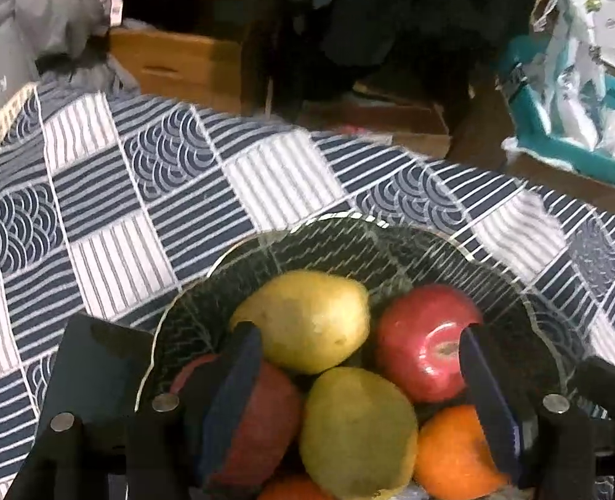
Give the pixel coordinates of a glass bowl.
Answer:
[509,307]

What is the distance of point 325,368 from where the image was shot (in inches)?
7.77

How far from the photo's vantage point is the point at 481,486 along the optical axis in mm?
154

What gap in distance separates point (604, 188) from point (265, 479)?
1.931ft

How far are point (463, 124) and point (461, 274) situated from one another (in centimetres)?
48.5

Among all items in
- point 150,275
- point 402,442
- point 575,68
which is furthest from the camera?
point 575,68

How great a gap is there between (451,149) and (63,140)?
2.049 feet

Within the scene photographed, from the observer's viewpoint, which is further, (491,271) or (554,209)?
(554,209)

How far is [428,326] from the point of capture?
19.1cm

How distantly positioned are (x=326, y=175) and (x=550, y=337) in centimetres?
21.2

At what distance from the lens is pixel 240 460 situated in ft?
0.508

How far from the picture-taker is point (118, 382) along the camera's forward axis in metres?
0.212

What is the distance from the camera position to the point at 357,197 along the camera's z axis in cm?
29.0

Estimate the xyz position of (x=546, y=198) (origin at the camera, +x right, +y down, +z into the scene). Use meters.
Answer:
(0.217, -0.045, 0.293)

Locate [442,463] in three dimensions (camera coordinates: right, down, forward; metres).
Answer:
(0.064, 0.110, 0.160)

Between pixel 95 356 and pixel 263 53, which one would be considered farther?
pixel 263 53

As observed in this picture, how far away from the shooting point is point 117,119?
29.6 cm

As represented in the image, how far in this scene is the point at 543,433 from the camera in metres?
0.062
